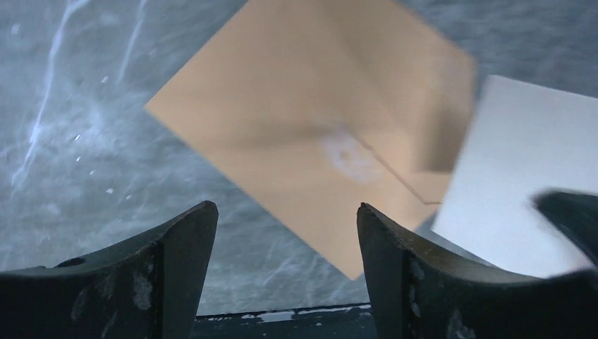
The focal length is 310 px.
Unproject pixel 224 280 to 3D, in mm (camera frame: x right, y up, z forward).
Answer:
(-60, -88, 245)

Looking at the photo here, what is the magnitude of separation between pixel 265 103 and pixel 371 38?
0.08 metres

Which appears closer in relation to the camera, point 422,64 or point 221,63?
point 221,63

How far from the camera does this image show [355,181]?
0.23 meters

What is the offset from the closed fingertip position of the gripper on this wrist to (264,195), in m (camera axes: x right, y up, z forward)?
(-0.018, 0.000, 0.069)

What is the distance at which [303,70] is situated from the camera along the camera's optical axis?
7.40 inches

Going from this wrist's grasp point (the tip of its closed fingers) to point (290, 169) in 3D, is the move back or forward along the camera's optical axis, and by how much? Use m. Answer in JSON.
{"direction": "forward", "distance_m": 0.065}

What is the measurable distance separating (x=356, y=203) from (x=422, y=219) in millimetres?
74

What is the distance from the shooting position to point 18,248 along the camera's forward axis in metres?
0.19

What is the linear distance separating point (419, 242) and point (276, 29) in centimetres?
14.0

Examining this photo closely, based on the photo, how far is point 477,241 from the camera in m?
0.18

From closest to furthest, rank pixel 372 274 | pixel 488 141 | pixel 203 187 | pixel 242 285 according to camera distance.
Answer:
pixel 372 274
pixel 488 141
pixel 203 187
pixel 242 285

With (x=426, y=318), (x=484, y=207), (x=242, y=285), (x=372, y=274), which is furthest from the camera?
(x=242, y=285)

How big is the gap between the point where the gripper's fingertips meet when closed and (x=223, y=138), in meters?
0.07

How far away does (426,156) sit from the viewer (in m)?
0.24

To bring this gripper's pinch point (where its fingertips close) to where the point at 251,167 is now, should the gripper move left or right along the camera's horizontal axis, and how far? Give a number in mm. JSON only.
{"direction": "left", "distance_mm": 26}

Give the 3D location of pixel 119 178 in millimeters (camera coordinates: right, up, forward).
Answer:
(-111, -4, 188)

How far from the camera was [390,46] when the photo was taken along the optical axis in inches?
7.72

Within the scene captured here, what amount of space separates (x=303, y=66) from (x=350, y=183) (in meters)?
0.10

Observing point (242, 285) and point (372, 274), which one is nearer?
point (372, 274)

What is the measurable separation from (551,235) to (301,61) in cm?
16.3

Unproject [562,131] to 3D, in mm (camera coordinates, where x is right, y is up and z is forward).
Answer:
(109, 16, 124)

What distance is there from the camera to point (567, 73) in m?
0.24

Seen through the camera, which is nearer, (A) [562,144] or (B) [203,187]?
(A) [562,144]

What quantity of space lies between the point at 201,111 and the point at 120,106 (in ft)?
0.14

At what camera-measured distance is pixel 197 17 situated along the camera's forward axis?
0.529 ft

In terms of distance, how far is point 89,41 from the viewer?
15.4cm
